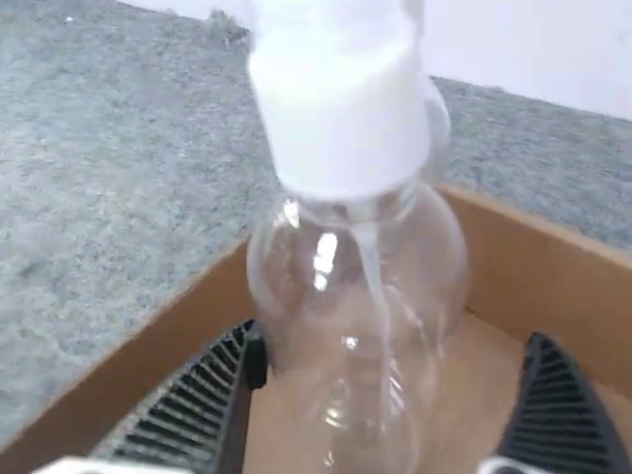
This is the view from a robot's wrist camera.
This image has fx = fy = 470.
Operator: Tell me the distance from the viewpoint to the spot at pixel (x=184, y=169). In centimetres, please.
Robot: 27.4 cm or so.
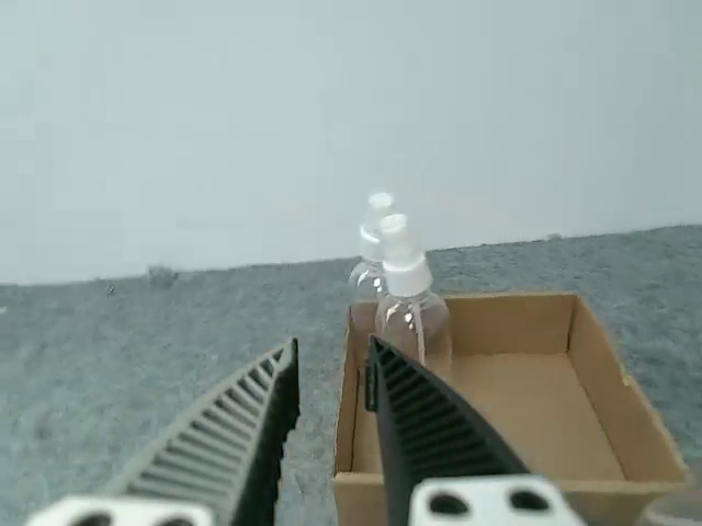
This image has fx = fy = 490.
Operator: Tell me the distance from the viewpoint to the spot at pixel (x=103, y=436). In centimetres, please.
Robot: 43.3 cm or so.
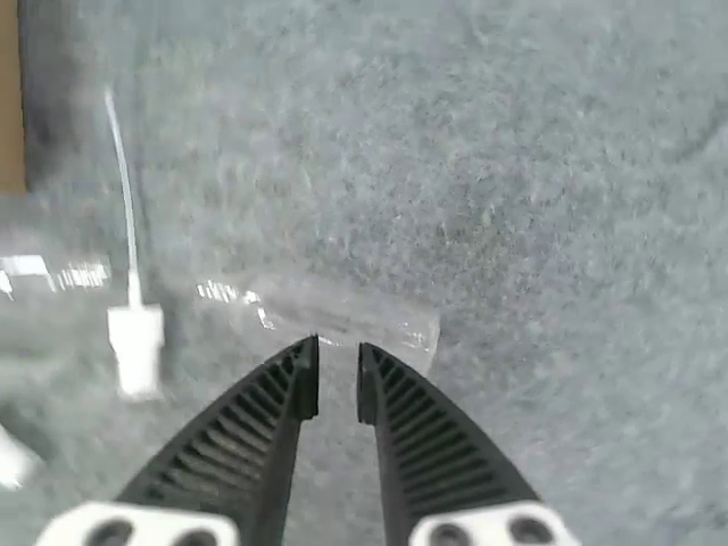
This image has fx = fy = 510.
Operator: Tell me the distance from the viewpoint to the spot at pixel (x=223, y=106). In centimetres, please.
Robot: 28.0 cm or so.
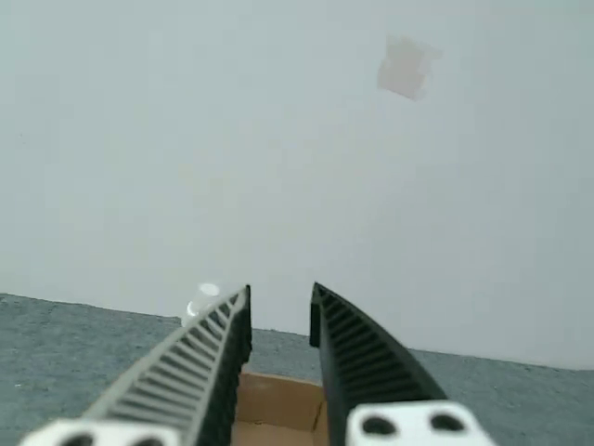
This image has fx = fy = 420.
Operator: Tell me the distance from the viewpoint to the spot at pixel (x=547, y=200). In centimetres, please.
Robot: 51.4 cm or so.
